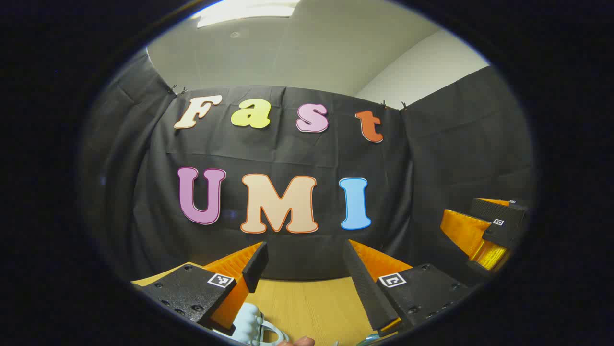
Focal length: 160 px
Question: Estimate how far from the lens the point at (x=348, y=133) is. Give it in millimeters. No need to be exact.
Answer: It's 809 mm away.

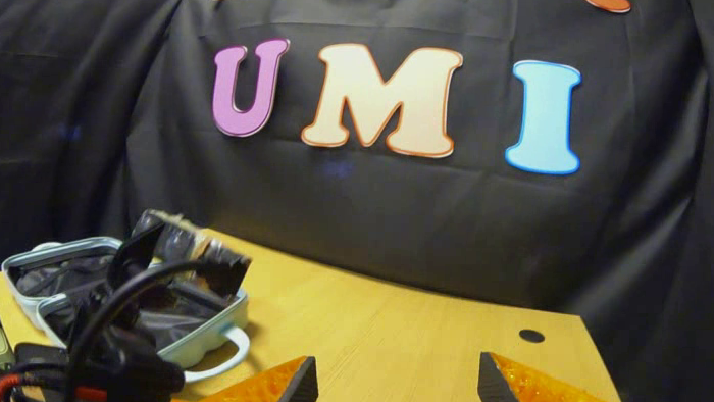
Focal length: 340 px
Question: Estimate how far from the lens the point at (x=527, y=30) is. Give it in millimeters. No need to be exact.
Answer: It's 658 mm away.

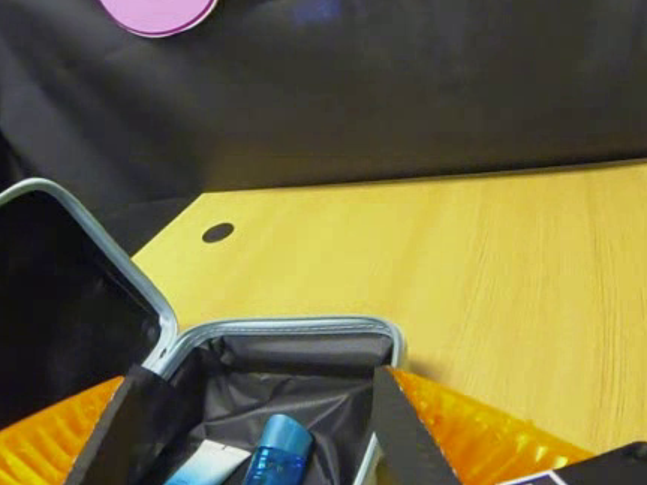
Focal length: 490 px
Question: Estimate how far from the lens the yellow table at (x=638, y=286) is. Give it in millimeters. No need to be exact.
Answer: It's 417 mm away.

